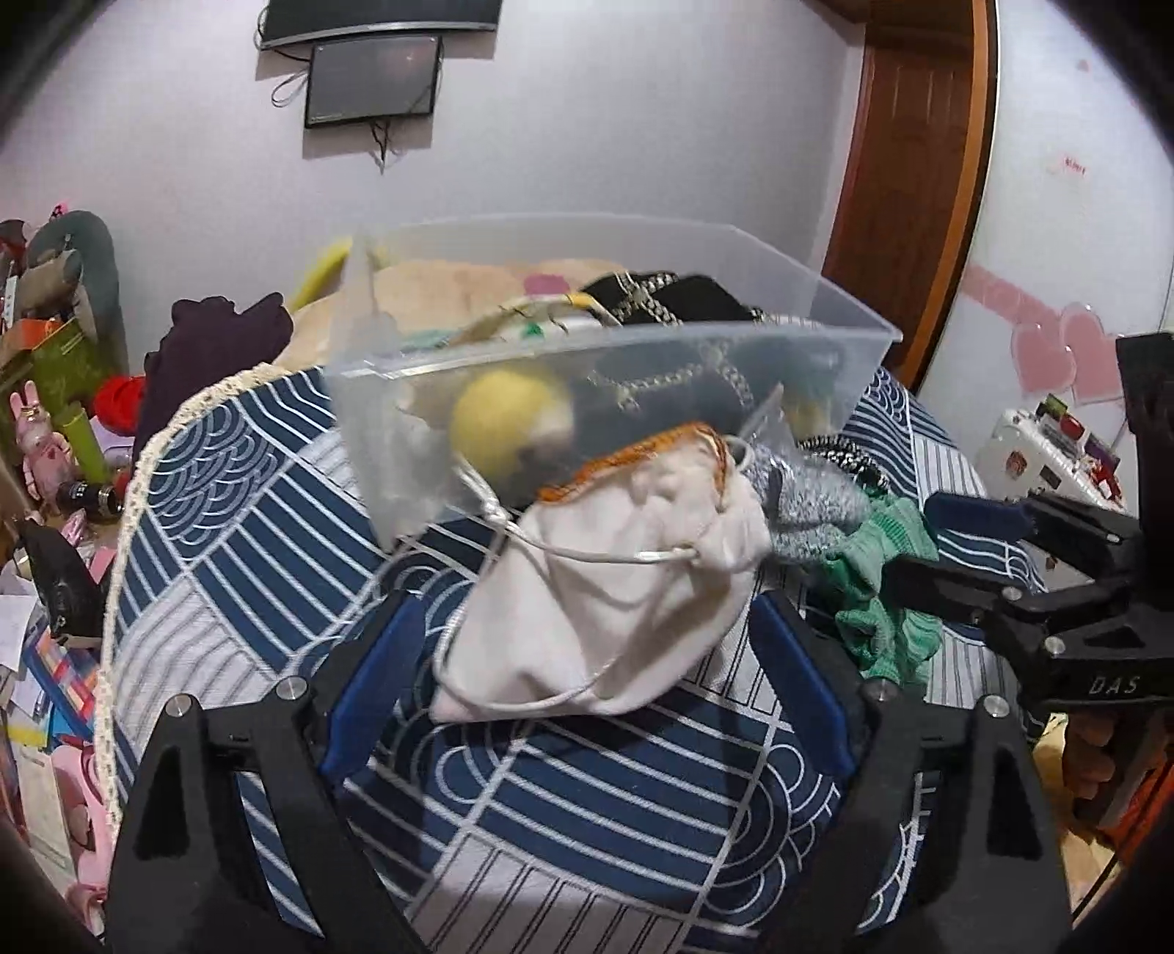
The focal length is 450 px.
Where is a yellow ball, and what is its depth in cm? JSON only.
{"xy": [507, 412], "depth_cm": 13.3}
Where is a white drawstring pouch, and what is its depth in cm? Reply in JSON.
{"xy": [625, 574], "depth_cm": 10.4}
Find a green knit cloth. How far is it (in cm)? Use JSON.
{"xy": [894, 643], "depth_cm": 12.3}
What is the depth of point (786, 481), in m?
0.158
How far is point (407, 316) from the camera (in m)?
0.243
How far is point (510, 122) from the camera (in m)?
1.103
